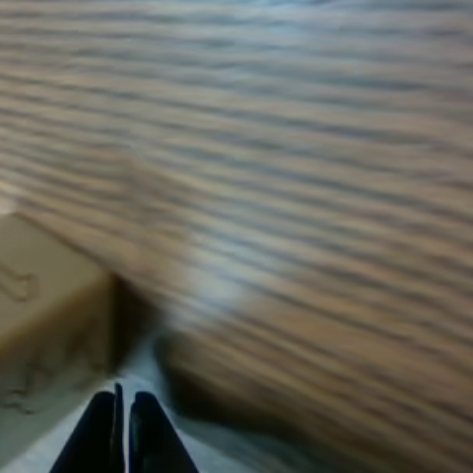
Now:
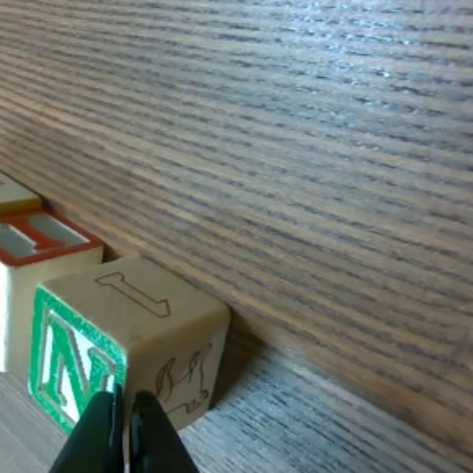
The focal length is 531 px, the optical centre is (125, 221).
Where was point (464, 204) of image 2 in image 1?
[94, 37]
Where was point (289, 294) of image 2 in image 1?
[18, 169]
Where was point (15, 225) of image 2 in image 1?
out of view
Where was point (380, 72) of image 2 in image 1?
out of view
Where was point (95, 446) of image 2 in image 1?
on the gripper
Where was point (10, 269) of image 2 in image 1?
out of view
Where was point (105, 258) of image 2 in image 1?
out of view
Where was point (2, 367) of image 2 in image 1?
out of view
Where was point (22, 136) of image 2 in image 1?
out of view
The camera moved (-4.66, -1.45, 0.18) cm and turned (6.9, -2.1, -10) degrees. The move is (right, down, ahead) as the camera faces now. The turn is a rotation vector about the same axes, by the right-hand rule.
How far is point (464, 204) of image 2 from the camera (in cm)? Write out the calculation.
In image 1: (94, 37)
Lens distortion: small
With the camera's turn undone = (94, 37) rotated by (-6.9, 2.1, 10) degrees = (140, 105)
Disparity in x = 140 - 464 = -324 px
Pixels from centre = 140 - 125 = 15 px
Depth = (focal length · move right - pixels from centre · move ahead) / disparity = (531 · (-4.66) - 15 · 0.18) / (-324) = (-2474.46 - 2.7) / (-324) = -2477.16 / (-324) = 7.6 cm
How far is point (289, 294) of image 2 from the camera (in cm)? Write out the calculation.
In image 1: (18, 169)
Lens distortion: small
With the camera's turn undone = (18, 169) rotated by (-6.9, 2.1, 10) degrees = (44, 217)
Disparity in x = 44 - 289 = -245 px
Pixels from centre = 44 - 125 = -81 px
Depth = (focal length · move right - pixels from centre · move ahead) / disparity = (531 · (-4.66) - (-81) · 0.18) / (-245) = (-2474.46 - (-14.58)) / (-245) = -2459.88 / (-245) = 10.0 cm
